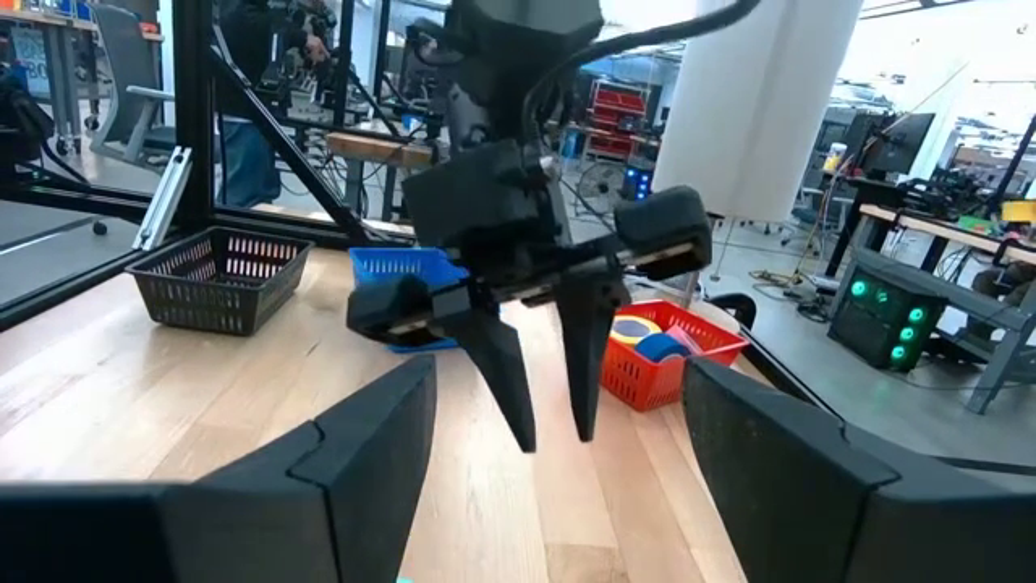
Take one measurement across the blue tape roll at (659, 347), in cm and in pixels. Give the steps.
Physical span ≈ 4.0 cm
Opposite edges: (637, 351), (682, 343)
Apparent span = √((682 - 637)² + (351 - 343)²) = 46 px
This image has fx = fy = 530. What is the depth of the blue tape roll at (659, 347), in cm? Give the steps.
Depth = focal length · physical span / apparent span = 530 · 4.0 / 46 = 46.1 cm
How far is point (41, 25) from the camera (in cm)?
336.3
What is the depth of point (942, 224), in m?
2.866
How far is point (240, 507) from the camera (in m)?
0.043
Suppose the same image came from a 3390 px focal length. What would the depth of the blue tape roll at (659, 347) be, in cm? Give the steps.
Depth = focal length · physical span / apparent span = 3390 · 4.0 / 46 = 294.8 cm
